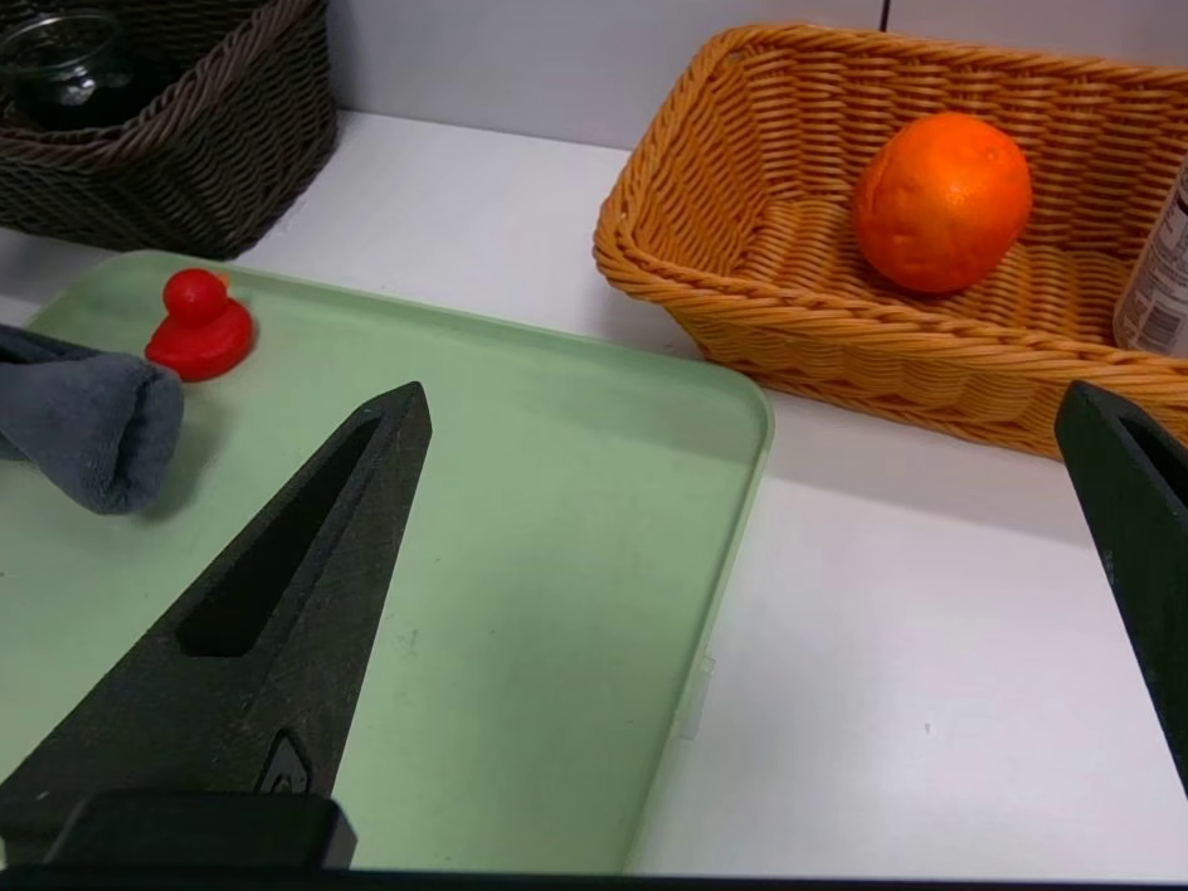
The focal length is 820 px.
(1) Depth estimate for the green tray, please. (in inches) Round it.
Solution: 14 in
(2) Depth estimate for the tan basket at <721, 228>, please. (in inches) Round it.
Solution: 16 in
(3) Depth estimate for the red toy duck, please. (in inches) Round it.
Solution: 15 in
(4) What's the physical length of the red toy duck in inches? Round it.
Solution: 2 in
